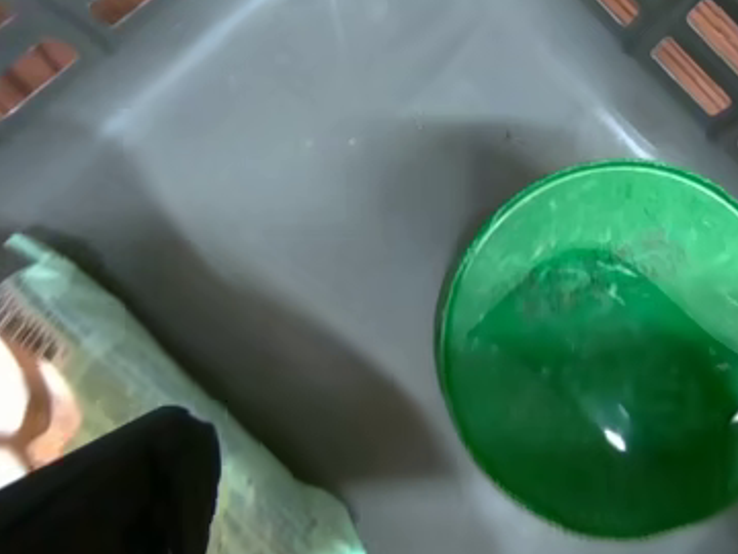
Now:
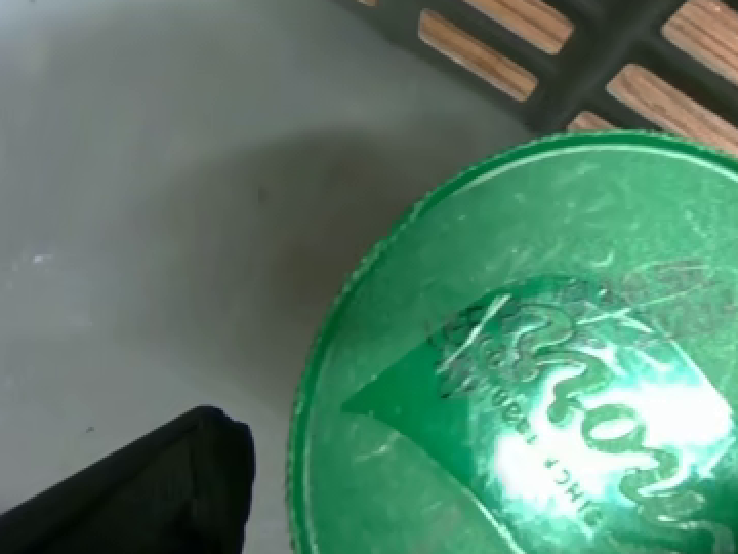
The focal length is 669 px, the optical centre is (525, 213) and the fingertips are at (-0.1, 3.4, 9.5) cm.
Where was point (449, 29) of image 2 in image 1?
[678, 54]
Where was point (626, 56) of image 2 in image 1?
out of view
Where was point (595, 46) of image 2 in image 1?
out of view
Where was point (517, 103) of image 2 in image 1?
[706, 116]
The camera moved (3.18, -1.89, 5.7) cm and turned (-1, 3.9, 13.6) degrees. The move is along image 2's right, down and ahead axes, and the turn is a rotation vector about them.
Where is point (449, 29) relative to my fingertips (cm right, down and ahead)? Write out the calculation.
In image 1: (678, 54)
Lens distortion: small
Without the rotation = (678, 54) rotated by (1, -3.9, -13.6) degrees = (589, 18)
Shift in x = 589 - 449 = 140 px
Pixels from centre = 589 - 525 = 64 px
Depth = (focal length * move right - pixels from centre * move ahead) / shift = (669 * 3.18 - 64 * 5.7) / 140 = (2127.42 - 364.8) / 140 = 1762.62 / 140 = 12.6 cm
Right of the camera = (x - centre x) * depth / focal length = (449 - 525) * 12.6 / 669 = -1.4 cm
Down from the camera = (y - centre y) * depth / focal length = (29 - 213) * 12.6 / 669 = -3.5 cm
Offset = (right, down, depth) - fingertips = (-1.4, -3.5, 12.6) - (-0.1, 3.4, 9.5) = (-1.3, -6.9, 3.1) cm
Would the fingertips close on that exact spot? no
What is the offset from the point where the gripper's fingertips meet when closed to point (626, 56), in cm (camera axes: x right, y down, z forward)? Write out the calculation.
In image 1: out of view, so can't triangulate
Estimated depth: about 10.2 cm
Right of the camera = (x - centre x) * depth / focal length = (626 - 525) * 10.2 / 669 = 1.5 cm
Down from the camera = (y - centre y) * depth / focal length = (56 - 213) * 10.2 / 669 = -2.4 cm
Offset = (right, down, depth) - fingertips = (1.5, -2.4, 10.2) - (-0.1, 3.4, 9.5) = (1.6, -5.8, 0.7) cm
Would the fingertips close on that exact spot? no
